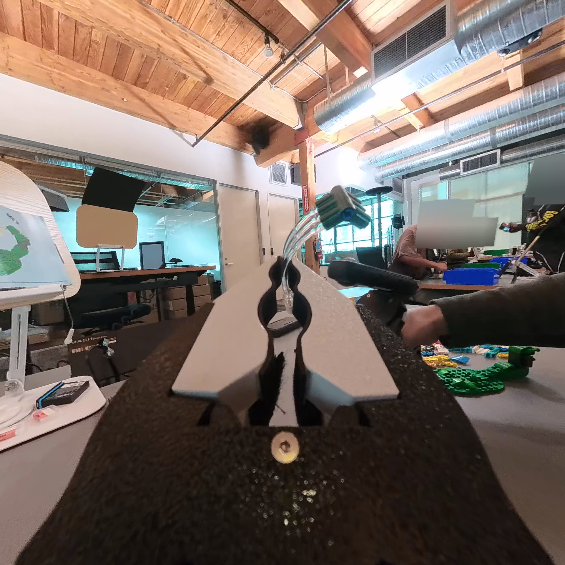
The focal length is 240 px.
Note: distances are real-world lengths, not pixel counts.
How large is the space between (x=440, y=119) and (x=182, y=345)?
6359mm

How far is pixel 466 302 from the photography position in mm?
308

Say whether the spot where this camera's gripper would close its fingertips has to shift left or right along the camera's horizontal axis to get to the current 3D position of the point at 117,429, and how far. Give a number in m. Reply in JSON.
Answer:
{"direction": "left", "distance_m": 0.039}

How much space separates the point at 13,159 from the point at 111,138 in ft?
3.532

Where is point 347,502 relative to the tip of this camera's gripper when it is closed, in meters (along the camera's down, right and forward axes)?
(0.055, 0.011, -0.110)

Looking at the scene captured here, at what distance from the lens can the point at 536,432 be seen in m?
0.239

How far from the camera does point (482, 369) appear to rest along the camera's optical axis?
34.9 centimetres

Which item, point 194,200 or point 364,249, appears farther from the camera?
point 194,200

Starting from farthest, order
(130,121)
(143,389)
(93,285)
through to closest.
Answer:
(130,121) → (93,285) → (143,389)

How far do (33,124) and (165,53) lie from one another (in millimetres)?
1748

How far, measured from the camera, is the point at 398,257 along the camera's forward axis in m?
2.518

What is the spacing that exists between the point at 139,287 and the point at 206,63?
2826 mm

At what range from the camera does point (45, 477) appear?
0.720 feet

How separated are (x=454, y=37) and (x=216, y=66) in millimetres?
2435

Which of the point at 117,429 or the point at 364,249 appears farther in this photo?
the point at 364,249

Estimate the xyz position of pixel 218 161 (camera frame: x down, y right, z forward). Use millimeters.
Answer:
(-2188, -1157, 4304)

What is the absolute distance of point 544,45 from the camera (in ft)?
9.997

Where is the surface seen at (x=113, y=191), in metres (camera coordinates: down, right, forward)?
(-0.514, -0.958, 1.343)

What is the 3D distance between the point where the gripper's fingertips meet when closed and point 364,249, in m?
2.562

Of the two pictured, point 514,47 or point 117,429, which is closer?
point 117,429

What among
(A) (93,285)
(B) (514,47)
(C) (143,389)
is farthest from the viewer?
(B) (514,47)

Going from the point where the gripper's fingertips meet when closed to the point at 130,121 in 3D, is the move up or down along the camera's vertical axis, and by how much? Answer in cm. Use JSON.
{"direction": "up", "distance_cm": 225.6}

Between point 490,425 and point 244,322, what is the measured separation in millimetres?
320

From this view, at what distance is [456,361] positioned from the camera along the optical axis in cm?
40.3

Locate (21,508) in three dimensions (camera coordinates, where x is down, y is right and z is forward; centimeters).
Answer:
(18.2, -21.0, 19.1)

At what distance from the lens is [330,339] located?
0.080 meters

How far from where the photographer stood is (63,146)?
2890mm
